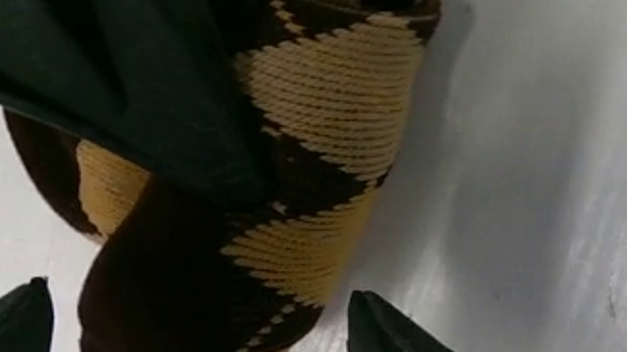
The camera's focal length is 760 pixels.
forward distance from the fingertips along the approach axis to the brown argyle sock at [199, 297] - 0.4 in.
